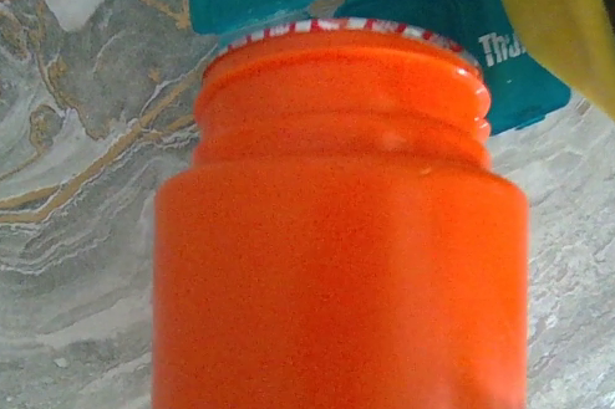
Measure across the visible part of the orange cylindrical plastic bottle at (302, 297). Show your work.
True span ~ 4.8 cm
Opposite edges: (154, 296), (525, 299)
Span in pixels = sqrt((525 - 154)**2 + (299 - 296)**2) = 371 px
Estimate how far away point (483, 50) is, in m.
0.11
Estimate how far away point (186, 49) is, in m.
0.12
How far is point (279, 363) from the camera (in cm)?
5.3
